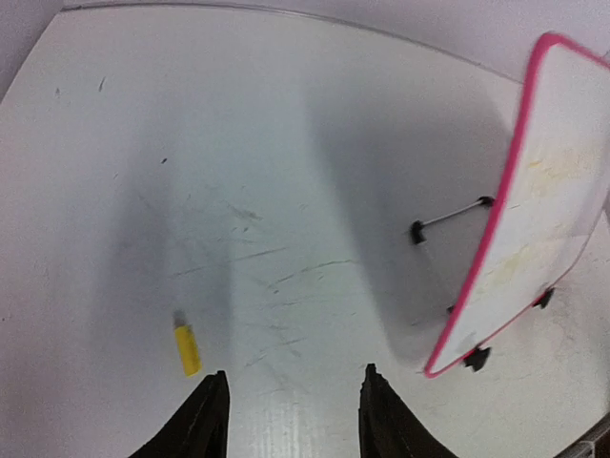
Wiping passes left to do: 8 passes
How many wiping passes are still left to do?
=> There are 8 passes left to do.
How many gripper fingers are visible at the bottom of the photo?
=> Two fingers
I'm the arm. In my wrist camera, how far is the board at (534, 209) above or below where I'm pointing (meters)? Leave out the unit. Count up as positive.
=> +0.021
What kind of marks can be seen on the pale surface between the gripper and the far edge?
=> The surface has scattered dark scuffs, scratches and smudges.
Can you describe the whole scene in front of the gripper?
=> A pale, scuffed tabletop fills most of the view, with a small yellow object with a dark tip lying on the left. On the right, a white board with a pink rim is propped up on a stand with dark fittings. Two dark gripper fingers reach in from the bottom edge.
How far sideways must you move the gripper to be aligned with the board at (534, 209) (meters)? Leave out the unit. Use signs: + is left.
=> -0.154
Is the board at (534, 209) still farther away than 0.2 m along the line the tool tip is pointing? Answer yes or no.
=> no
